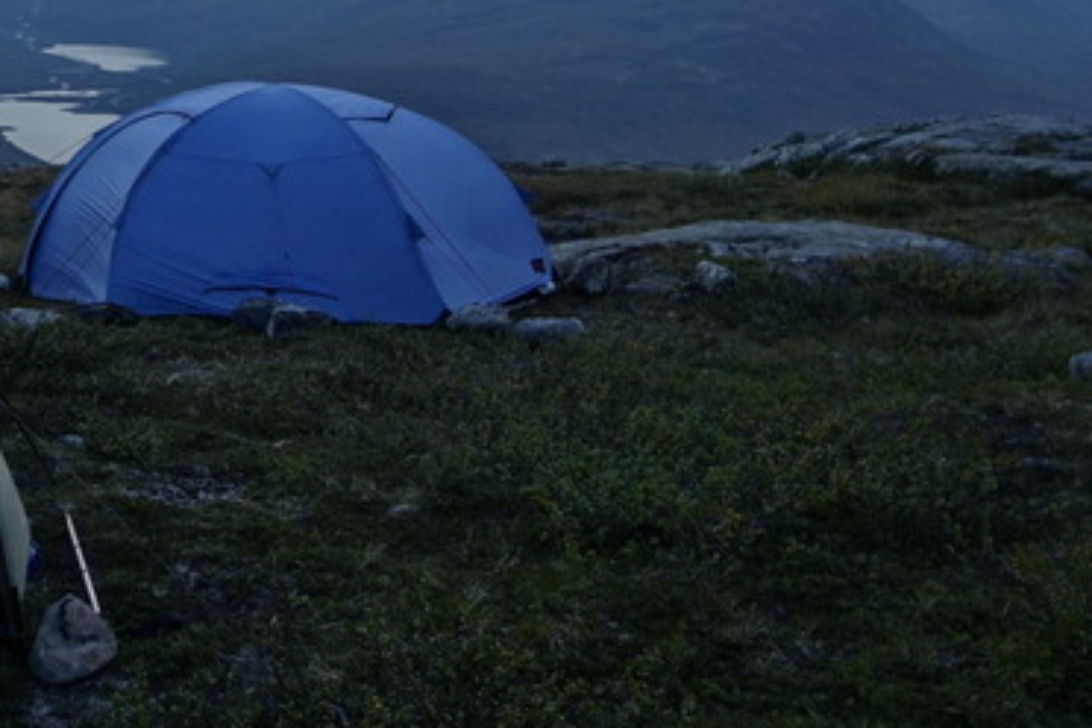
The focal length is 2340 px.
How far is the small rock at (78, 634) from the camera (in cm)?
403.0
